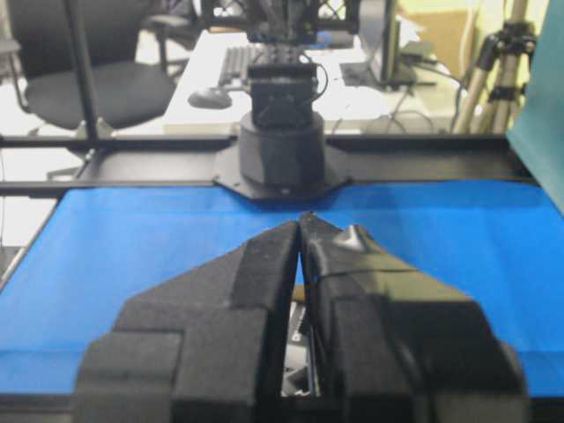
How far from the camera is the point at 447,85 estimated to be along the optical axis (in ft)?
5.680

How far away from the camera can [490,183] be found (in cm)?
83.8

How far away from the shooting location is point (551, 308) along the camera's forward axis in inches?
23.73

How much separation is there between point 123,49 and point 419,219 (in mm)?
1827

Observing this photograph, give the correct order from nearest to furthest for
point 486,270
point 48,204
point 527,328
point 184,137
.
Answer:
point 527,328
point 486,270
point 48,204
point 184,137

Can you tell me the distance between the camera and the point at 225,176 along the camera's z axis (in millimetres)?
823

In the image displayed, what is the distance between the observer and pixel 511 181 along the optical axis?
85.4cm

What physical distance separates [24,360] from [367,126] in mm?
1111

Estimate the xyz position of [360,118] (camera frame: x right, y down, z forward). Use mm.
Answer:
(197, -260, 1462)

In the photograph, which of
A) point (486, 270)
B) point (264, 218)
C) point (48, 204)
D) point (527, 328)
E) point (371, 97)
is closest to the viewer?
point (527, 328)

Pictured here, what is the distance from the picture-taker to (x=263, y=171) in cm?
79.5

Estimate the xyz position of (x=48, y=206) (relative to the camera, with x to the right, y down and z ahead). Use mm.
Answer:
(-344, -20, 835)

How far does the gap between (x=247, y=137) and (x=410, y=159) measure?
27.8cm

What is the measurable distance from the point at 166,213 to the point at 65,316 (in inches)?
8.40

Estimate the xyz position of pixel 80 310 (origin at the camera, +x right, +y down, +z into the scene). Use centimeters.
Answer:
(-21.0, 9.3, 59.1)

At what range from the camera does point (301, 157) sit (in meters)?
0.783

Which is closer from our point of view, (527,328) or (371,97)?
(527,328)

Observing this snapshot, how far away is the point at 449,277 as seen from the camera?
64.6 cm

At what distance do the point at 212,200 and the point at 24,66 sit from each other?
169.9cm

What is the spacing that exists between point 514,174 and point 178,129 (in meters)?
0.779

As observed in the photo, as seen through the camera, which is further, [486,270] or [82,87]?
[82,87]

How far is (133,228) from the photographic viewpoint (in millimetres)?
721

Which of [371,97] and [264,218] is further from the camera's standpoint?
[371,97]
